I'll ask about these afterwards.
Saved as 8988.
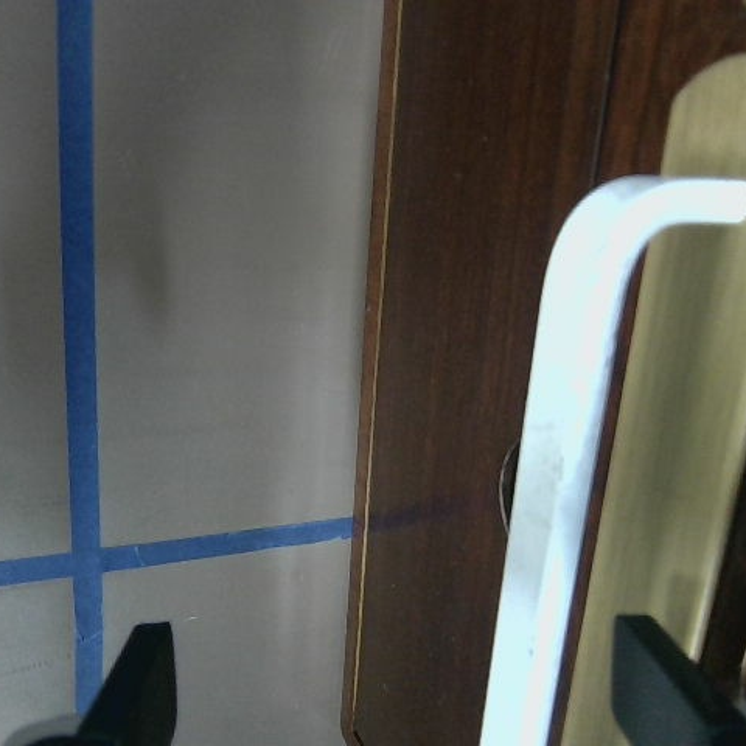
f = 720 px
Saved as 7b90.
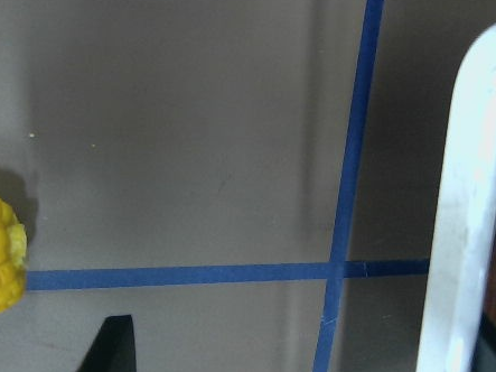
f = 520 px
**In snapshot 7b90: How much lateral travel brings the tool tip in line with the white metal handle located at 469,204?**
right: 1.5 in

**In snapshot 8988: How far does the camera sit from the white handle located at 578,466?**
5.0 in

